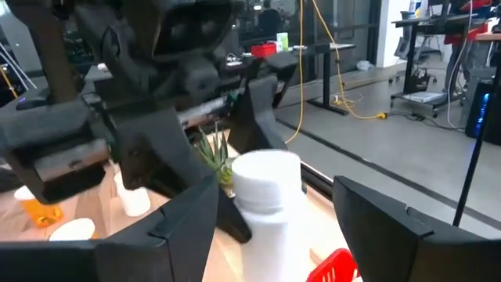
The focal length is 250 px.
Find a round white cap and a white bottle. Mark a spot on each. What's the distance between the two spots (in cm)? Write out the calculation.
Round white cap: at (267, 168), depth ≈ 12.4 cm
White bottle: at (270, 198), depth ≈ 11.8 cm
Gap across the image ≈ 1.3 cm
Depth gap = 12.4 - 11.8 = 0.6 cm
Straight-line distance = √(gap across the image² + depth gap²) = √(1.3² + 0.6²) = 1.4 cm
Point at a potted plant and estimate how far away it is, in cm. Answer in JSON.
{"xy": [213, 152], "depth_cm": 38.8}
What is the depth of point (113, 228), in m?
0.40
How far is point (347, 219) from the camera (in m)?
0.09
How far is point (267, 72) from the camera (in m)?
0.18
